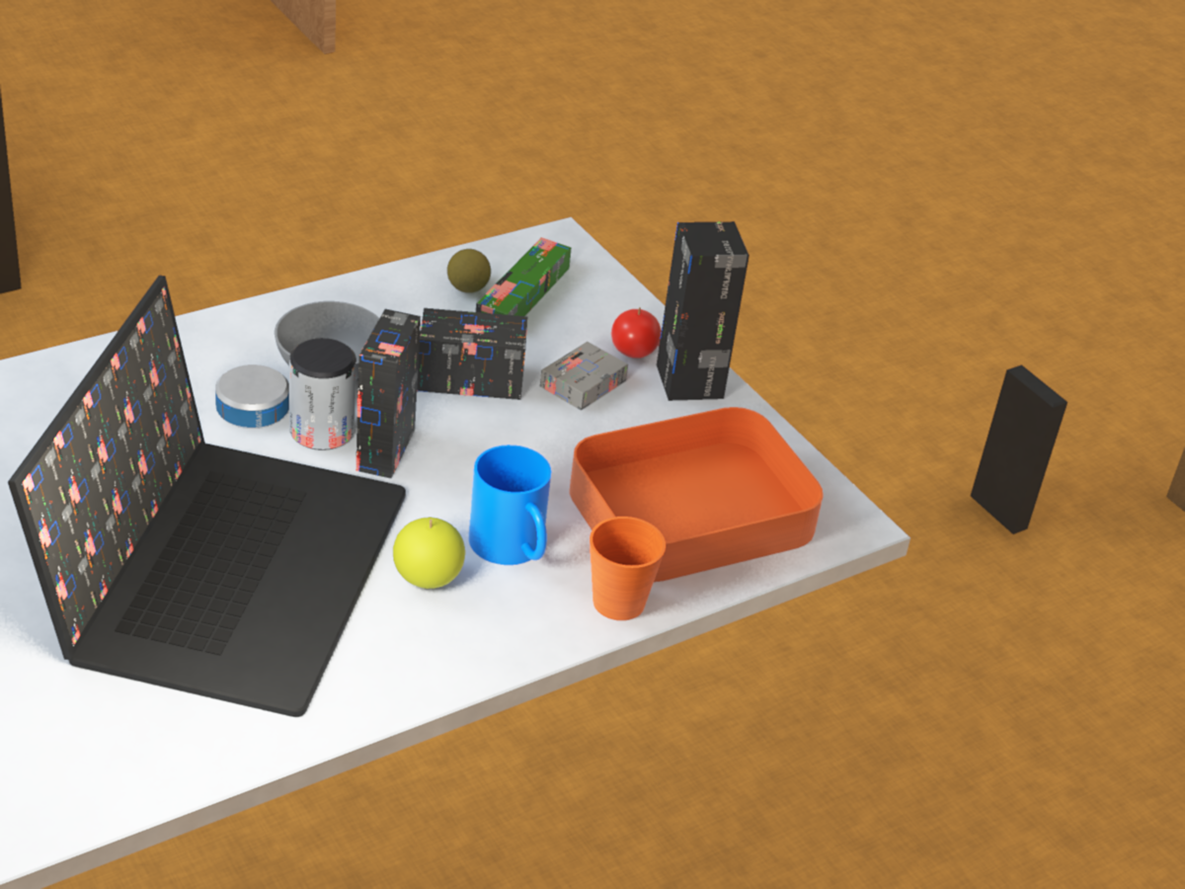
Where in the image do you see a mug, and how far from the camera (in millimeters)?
(513, 513), 2020 millimeters

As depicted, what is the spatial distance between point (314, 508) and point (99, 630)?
11.15 inches

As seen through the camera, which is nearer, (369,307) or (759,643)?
(369,307)

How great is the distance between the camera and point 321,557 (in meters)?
2.030

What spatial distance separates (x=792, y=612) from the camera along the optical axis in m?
3.369

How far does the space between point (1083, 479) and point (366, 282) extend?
71.55 inches

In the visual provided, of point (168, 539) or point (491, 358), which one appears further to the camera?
point (491, 358)

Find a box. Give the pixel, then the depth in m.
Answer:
[584, 375], 2.302 m

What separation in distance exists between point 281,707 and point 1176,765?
184.5cm

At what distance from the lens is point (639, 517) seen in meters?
2.146

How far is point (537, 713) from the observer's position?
3122 mm

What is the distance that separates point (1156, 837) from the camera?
3046 mm

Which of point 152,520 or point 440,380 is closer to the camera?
point 152,520

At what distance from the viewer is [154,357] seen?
201.7cm

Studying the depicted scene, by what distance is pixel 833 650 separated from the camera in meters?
3.306

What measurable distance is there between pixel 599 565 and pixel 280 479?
1.288 ft

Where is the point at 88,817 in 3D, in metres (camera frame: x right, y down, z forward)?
(-0.459, 0.339, 1.747)

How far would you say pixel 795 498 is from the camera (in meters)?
2.195

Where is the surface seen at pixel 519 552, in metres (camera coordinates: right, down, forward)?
(-0.078, 0.116, 2.058)
